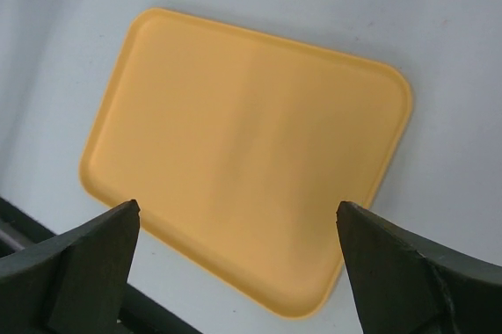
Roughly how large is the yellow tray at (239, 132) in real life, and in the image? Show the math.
True span: about 22.6 cm
Edge pixels: (187, 256), (284, 39)
Span in pixels = sqrt((284 - 187)^2 + (256 - 39)^2) = 238 px
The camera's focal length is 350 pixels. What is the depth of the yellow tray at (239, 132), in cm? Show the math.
Depth = focal length * true span / span in pixels = 350 * 22.6 / 238 = 33.2 cm
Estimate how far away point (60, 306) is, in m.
0.085
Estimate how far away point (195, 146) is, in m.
0.349
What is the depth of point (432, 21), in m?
0.268
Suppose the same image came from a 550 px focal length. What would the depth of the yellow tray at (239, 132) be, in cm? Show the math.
Depth = focal length * true span / span in pixels = 550 * 22.6 / 238 = 52.2 cm
